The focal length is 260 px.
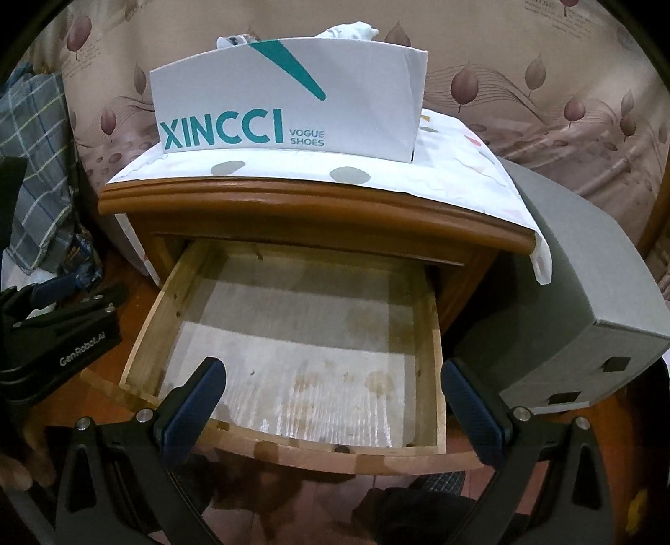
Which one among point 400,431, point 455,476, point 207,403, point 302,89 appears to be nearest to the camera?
point 207,403

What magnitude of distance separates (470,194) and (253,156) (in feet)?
0.657

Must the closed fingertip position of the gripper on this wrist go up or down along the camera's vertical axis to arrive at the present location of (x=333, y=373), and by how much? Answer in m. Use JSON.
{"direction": "down", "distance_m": 0.077}

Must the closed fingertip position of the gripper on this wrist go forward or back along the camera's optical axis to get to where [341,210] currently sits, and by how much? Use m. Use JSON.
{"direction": "forward", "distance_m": 0.058}

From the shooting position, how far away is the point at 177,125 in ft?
0.699

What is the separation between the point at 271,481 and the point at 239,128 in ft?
2.013

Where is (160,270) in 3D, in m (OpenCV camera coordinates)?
(-0.264, -0.022, 0.329)

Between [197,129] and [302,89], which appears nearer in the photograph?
[302,89]

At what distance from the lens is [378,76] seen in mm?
160

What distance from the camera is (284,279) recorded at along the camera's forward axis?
410 mm

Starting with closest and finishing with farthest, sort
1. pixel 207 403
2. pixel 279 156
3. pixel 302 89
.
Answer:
pixel 207 403 → pixel 302 89 → pixel 279 156

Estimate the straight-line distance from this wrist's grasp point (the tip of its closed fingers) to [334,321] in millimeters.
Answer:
239

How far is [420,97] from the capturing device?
6.73 inches

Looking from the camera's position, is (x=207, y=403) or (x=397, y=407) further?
(x=397, y=407)

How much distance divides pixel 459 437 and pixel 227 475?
0.534 metres

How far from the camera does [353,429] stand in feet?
0.901

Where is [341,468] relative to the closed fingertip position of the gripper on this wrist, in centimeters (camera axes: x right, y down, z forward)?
(0.4, 9.0, 1.7)

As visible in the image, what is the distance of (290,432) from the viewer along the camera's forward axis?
26.9 cm

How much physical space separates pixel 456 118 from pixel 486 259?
1.174ft

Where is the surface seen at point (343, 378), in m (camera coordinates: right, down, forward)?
(0.013, 0.119, 0.315)

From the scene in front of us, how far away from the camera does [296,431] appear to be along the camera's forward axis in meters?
0.270

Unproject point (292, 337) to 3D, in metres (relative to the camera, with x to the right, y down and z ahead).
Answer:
(-0.057, 0.072, 0.349)

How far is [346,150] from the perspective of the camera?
22.1cm

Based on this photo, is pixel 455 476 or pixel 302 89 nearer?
pixel 302 89

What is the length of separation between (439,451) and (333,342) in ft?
0.655

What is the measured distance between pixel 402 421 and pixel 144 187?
39.2 centimetres

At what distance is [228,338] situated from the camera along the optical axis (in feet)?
1.116
